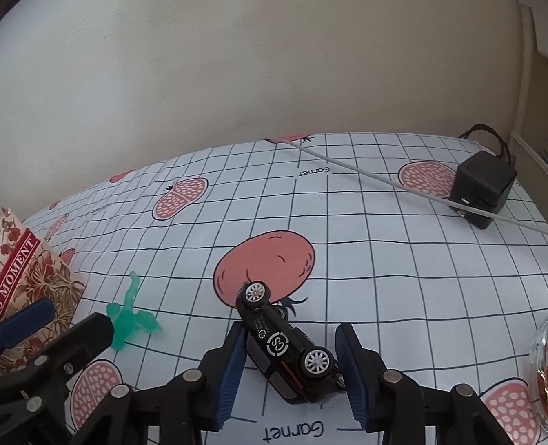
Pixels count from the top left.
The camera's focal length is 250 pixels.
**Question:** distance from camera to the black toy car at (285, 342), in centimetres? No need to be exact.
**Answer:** 9 centimetres

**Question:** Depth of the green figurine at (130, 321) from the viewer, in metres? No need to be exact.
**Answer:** 0.14 metres

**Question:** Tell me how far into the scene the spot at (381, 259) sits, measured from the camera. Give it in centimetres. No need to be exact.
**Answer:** 15 centimetres

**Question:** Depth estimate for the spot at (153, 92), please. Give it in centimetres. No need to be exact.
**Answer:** 34 centimetres

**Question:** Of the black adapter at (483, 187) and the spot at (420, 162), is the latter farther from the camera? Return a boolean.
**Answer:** true

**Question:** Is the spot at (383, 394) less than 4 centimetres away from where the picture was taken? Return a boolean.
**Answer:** false

